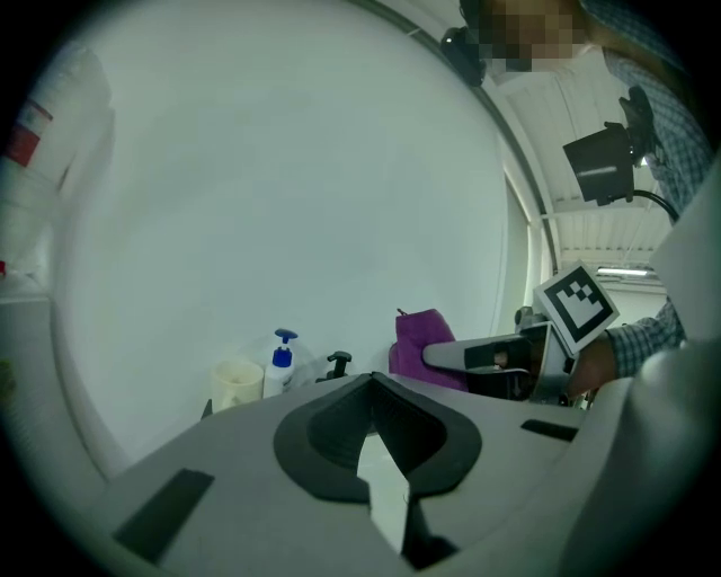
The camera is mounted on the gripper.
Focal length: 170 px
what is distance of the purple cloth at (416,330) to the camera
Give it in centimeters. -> 19.1cm
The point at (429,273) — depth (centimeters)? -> 47.4cm
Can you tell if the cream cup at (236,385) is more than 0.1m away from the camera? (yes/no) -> yes
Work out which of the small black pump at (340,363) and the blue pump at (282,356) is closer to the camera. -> the blue pump
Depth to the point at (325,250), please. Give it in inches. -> 12.8in
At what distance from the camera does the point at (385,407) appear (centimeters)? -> 8.3cm
